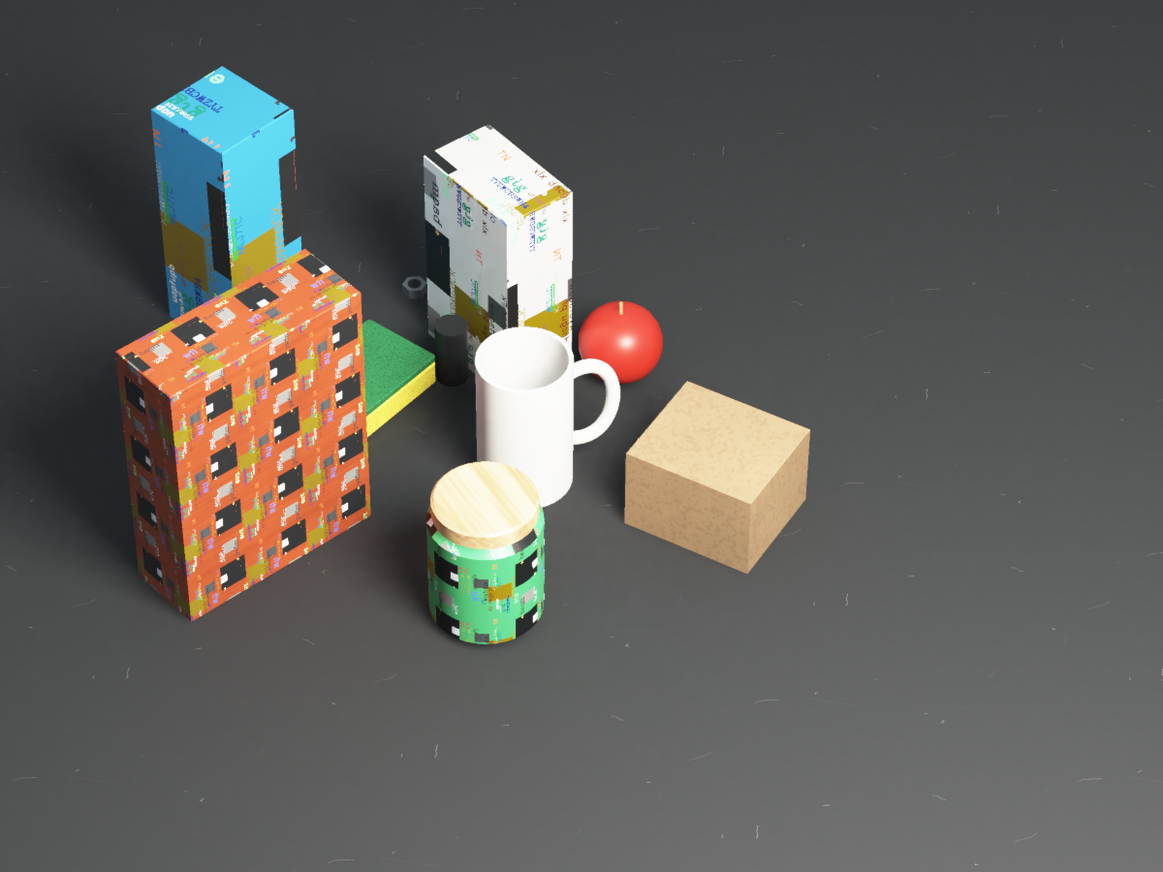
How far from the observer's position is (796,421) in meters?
2.724

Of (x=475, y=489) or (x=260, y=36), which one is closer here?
(x=475, y=489)

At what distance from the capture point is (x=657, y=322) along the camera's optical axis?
8.995 ft

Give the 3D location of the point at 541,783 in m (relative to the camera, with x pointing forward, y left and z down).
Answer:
(2.468, 0.027, 0.229)

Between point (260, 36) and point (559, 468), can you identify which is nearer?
point (559, 468)

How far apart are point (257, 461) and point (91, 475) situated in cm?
20.1

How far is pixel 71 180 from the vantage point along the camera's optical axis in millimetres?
2919

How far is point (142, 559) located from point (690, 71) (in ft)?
2.294

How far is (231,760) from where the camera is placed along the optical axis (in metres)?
2.482

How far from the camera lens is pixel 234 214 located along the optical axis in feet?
8.776

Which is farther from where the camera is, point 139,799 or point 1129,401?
point 1129,401

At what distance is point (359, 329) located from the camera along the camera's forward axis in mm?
2526

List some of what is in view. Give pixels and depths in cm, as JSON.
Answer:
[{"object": "jar", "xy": [486, 553], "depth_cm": 249.6}]

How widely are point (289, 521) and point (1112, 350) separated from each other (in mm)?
639

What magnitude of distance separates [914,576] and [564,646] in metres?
0.253

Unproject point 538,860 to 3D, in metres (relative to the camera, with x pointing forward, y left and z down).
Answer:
(2.420, 0.028, 0.275)

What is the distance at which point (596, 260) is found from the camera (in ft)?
9.362

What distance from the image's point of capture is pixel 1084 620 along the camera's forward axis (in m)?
2.580
